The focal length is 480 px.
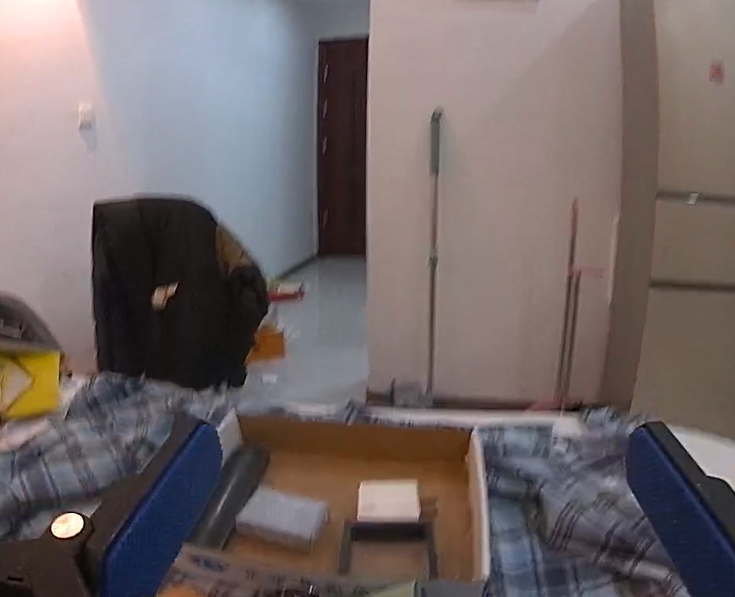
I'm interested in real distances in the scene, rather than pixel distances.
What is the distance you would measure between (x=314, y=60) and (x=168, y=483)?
4840 mm

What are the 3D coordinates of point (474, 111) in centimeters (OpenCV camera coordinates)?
(38.0, -67.8, 162.6)

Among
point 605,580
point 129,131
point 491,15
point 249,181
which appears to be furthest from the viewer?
point 249,181

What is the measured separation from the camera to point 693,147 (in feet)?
3.365

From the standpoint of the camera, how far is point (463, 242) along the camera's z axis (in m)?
1.758

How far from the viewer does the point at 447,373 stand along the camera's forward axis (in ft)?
6.254

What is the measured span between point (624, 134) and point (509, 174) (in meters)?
0.449

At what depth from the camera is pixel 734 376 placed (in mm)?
1148

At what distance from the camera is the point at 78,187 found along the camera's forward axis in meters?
1.833

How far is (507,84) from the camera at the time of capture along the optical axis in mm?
1567

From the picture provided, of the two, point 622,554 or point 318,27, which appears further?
point 318,27

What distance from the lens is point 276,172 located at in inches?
150.04

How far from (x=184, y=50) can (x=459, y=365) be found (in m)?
2.310

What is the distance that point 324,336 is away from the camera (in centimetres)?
285.3

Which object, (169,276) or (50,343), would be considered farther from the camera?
(169,276)

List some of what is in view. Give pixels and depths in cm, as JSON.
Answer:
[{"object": "open cardboard box", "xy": [476, 466], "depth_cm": 38.0}, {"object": "grey block", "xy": [281, 515], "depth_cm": 35.2}, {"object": "dark cylinder", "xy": [236, 493], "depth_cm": 38.6}, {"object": "dark tray", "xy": [387, 547], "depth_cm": 33.2}, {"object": "yellow box", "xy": [26, 379], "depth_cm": 51.8}, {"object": "mop", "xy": [434, 247], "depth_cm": 178.6}]

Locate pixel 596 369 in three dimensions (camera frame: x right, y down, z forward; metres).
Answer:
(0.890, 0.287, 1.725)

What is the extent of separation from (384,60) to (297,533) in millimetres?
1714
